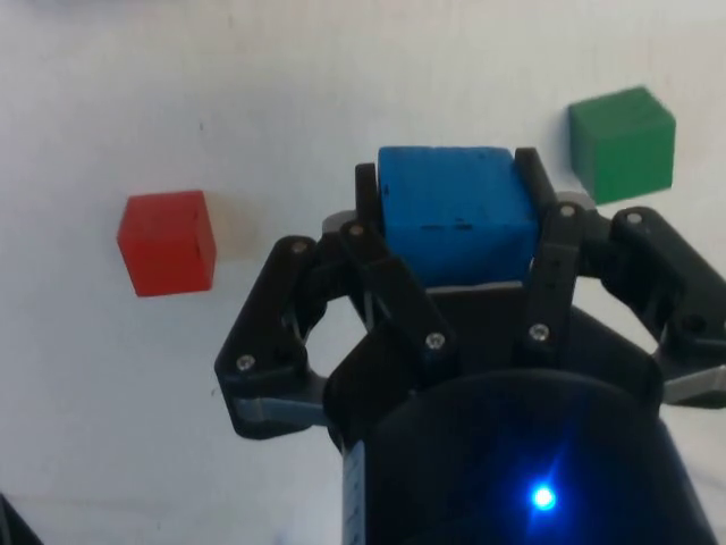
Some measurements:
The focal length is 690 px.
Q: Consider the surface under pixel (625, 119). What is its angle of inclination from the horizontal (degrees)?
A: 84 deg
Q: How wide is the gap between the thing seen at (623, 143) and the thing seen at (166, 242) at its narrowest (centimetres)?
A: 24.5cm
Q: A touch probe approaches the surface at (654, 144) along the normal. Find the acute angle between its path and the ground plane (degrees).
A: 87 deg
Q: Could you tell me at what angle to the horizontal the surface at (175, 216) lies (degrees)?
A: 87 deg
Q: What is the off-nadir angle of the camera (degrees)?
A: 38 deg
